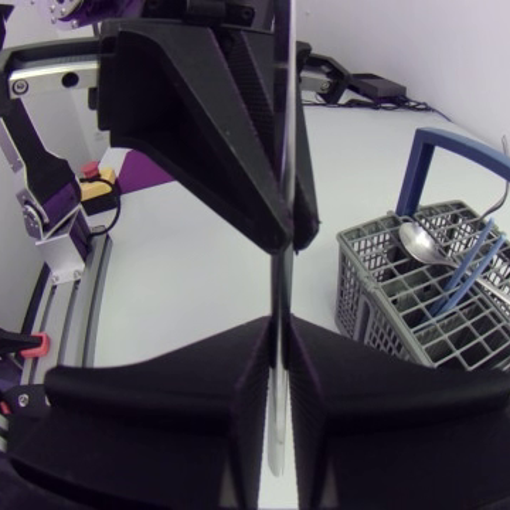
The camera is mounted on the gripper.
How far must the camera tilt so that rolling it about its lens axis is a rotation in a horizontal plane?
approx. 48°
